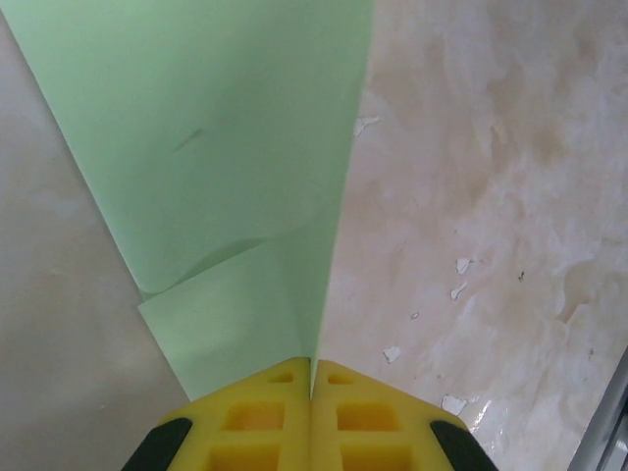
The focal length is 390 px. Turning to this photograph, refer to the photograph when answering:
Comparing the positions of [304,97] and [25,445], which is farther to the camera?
[304,97]

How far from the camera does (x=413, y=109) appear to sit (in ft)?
0.45

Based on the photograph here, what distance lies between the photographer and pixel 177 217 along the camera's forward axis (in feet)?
0.31

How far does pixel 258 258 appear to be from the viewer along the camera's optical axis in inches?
4.17

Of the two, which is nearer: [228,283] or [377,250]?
[228,283]

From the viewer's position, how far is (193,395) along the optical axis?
0.10 metres

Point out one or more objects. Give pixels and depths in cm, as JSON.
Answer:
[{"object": "paper", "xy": [235, 147], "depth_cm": 10.2}]

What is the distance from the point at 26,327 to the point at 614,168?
0.959 ft

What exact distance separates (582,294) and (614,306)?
0.04 meters

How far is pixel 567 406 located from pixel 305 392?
20.1 centimetres

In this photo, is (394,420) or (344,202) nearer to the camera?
(394,420)

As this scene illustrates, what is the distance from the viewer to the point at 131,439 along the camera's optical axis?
90 millimetres

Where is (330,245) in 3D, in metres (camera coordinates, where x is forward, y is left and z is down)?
(0.119, -0.007, 0.002)

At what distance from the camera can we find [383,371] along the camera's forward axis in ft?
0.43

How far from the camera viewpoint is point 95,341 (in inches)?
3.38

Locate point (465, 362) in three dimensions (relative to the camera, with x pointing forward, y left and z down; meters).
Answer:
(0.157, -0.065, 0.051)

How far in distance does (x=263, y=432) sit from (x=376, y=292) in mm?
77

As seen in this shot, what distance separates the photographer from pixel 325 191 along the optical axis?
0.386ft
